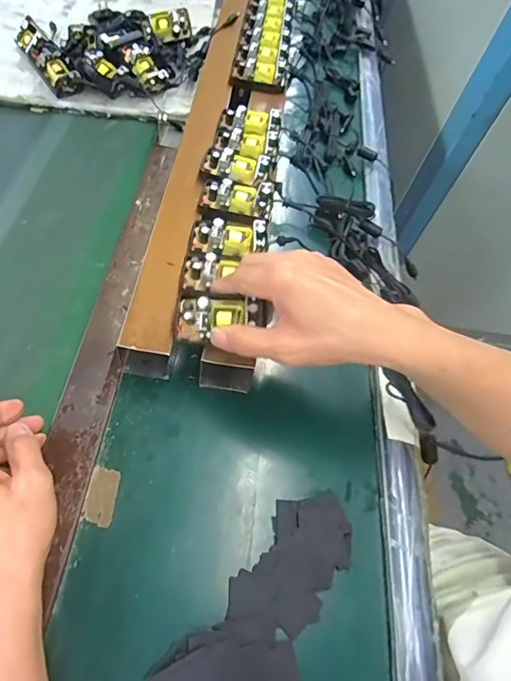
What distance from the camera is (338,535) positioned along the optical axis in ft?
1.250

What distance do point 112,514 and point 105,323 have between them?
0.195 meters

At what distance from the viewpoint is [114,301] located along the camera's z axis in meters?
0.482

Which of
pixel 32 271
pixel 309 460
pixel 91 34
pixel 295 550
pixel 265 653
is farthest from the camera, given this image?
pixel 91 34

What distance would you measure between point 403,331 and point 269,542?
0.659 ft

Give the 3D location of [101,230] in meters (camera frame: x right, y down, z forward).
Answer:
(-0.191, -0.134, 0.531)

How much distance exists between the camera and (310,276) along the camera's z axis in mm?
344

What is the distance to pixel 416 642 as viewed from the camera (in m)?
0.347

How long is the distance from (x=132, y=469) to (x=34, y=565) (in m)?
0.118

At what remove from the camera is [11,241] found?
1.690 feet

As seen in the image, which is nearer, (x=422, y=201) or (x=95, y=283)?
(x=95, y=283)

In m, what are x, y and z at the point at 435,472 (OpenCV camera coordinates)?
(0.478, 0.361, 1.309)

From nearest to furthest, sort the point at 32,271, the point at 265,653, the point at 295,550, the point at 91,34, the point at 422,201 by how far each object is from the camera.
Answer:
the point at 265,653 → the point at 295,550 → the point at 32,271 → the point at 91,34 → the point at 422,201

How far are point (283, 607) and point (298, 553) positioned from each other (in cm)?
4.0

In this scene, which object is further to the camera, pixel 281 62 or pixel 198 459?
pixel 281 62

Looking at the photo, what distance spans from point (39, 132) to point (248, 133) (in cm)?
32.6

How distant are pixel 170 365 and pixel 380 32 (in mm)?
903

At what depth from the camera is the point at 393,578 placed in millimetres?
373

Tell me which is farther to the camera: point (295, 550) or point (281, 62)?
point (281, 62)

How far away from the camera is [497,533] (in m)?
1.300

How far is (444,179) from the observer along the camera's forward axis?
2.811 feet

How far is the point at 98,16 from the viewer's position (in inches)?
30.03

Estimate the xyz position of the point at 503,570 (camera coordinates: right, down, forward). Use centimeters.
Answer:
(23.9, 22.7, 48.3)
